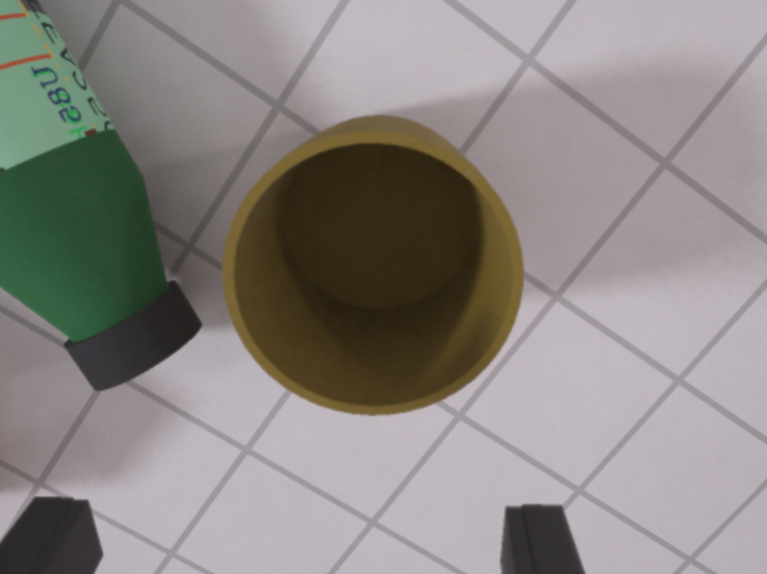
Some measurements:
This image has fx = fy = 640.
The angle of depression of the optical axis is 70°.
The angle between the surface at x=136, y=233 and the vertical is 16°.
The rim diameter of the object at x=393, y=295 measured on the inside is 5.5 centimetres.
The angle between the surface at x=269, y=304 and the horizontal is 89°.
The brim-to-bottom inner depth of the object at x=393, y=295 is 5.1 centimetres.
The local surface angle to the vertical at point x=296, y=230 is 90°.
